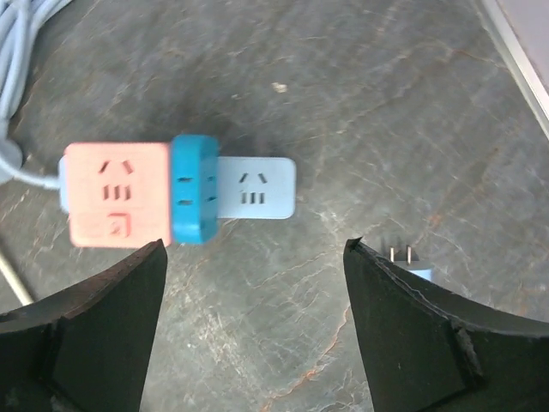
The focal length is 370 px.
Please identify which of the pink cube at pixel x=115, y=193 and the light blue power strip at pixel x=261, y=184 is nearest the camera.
The pink cube.
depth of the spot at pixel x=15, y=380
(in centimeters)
5.6 cm.
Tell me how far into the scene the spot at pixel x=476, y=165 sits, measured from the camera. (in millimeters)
288 mm.
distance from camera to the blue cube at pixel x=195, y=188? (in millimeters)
205 mm.
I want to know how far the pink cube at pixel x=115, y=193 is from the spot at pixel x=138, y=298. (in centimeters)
10.8 cm.
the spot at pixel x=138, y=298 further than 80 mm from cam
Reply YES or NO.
YES.
